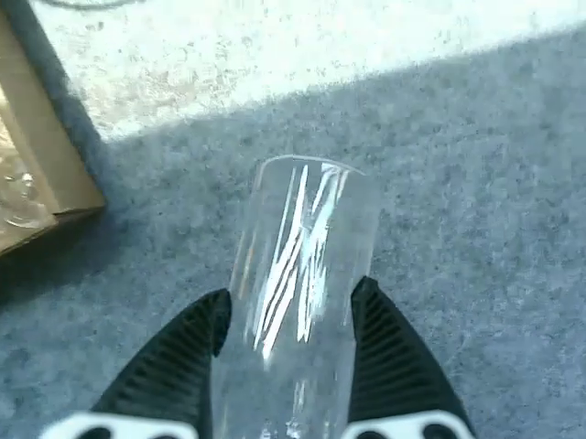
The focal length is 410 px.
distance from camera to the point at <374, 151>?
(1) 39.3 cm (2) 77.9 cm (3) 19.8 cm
(3) 19.8 cm
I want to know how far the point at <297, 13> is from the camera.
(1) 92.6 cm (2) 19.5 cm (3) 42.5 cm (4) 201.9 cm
(2) 19.5 cm
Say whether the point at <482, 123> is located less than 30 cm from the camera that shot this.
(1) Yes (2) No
(1) Yes
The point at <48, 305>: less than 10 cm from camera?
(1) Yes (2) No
(2) No
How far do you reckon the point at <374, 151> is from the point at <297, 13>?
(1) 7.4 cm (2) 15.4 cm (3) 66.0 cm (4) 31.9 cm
(1) 7.4 cm
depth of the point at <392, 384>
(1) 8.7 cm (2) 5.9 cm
(1) 8.7 cm
